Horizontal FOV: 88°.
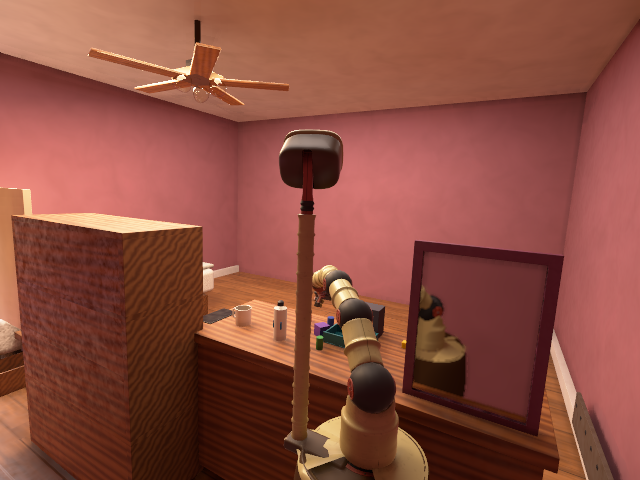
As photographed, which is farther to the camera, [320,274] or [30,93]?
[30,93]

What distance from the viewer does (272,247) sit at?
602.6 centimetres

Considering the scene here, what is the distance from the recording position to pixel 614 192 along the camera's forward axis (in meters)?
2.294

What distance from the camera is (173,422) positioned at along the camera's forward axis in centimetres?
166.8

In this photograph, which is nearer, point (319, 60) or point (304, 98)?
point (319, 60)

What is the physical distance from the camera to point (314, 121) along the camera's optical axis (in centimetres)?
535.3

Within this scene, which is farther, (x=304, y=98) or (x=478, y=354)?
(x=304, y=98)

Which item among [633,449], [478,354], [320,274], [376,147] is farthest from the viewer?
[376,147]

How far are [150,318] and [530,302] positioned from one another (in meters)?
1.500

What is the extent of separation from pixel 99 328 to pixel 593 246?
3.400m

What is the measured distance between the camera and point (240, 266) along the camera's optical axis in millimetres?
6454

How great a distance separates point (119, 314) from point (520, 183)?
4347 millimetres

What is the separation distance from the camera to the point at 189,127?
5.220 m

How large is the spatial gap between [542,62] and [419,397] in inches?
125.32

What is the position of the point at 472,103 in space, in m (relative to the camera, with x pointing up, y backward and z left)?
(1.732, -4.231, -1.936)

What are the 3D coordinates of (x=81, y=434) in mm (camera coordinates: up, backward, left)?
(-992, -1699, 1216)

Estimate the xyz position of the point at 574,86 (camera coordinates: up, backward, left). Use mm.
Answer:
(1622, -3521, -2689)

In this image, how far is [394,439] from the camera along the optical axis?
0.883m

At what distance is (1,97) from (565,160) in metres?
6.010

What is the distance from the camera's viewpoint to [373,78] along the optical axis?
139.29 inches

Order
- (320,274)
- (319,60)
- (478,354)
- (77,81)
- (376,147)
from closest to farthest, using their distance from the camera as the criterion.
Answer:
(478,354)
(320,274)
(319,60)
(77,81)
(376,147)

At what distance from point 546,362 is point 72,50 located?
168.08 inches

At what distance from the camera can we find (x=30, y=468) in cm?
184.2
